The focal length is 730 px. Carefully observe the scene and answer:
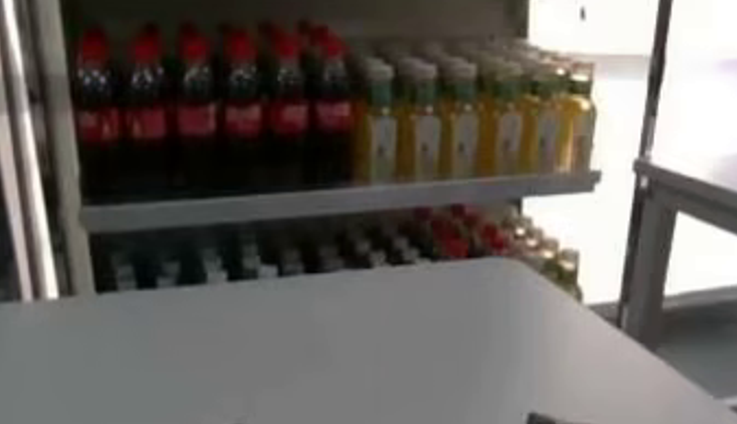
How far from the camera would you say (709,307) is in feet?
7.816

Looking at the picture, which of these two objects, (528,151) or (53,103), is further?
(528,151)

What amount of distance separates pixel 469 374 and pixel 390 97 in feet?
2.551

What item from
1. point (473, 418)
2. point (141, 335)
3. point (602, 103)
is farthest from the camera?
point (602, 103)

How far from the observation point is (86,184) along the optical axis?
3.621 feet

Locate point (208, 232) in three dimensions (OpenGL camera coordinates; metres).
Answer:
(-0.299, -0.041, -1.360)

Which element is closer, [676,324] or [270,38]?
[270,38]

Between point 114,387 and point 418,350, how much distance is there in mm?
205

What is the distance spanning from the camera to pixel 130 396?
17.42 inches

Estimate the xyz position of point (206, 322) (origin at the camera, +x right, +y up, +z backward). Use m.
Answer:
(-0.124, -0.085, -0.550)

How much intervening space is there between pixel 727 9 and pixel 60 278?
189.3 cm

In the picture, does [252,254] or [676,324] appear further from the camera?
[676,324]

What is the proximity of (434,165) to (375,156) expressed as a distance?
0.107 m

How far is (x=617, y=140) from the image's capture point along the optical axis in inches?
77.95

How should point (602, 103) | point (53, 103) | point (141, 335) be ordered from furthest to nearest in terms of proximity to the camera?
point (602, 103) → point (53, 103) → point (141, 335)

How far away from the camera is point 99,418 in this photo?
1.379 ft

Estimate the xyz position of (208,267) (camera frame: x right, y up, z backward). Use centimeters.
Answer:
(-26.5, -9.4, -120.3)

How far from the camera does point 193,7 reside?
4.554 feet

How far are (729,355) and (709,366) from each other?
0.406 ft

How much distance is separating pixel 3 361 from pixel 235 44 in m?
0.730

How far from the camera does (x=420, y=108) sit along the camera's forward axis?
1.204m

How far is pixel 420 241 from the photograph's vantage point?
136.5cm

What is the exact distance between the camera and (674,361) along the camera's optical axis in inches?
84.60
